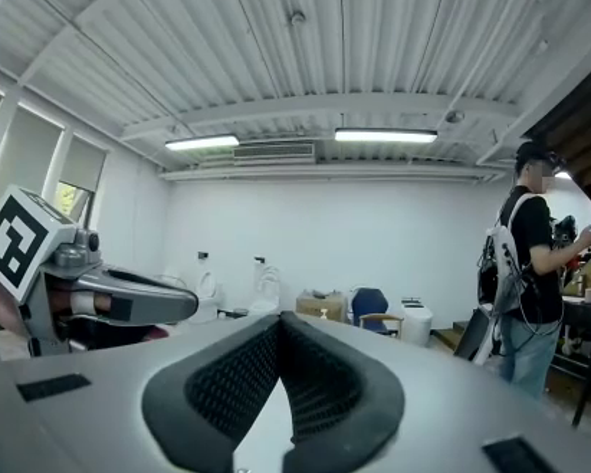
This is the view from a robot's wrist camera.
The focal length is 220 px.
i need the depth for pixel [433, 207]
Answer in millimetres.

3287 mm

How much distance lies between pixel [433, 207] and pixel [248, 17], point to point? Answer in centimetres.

361.0 cm

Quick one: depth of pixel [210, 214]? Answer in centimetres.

397.0 cm

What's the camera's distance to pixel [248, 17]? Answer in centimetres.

114.3 cm

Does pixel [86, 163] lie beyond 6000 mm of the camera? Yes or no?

no

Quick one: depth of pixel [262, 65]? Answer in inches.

65.4 in

